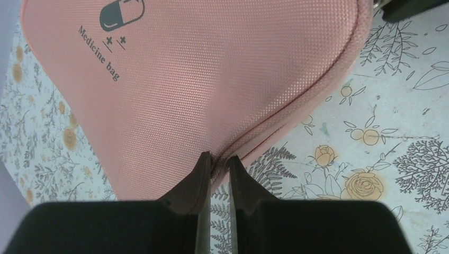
- How deep is the dark pill logo relative to the fingertips, in the gripper's pointing direction? Reply in plain English.
- 73 millimetres forward.
- Is the gripper to the left of the dark pill logo in the image? Reply YES or NO.
- NO
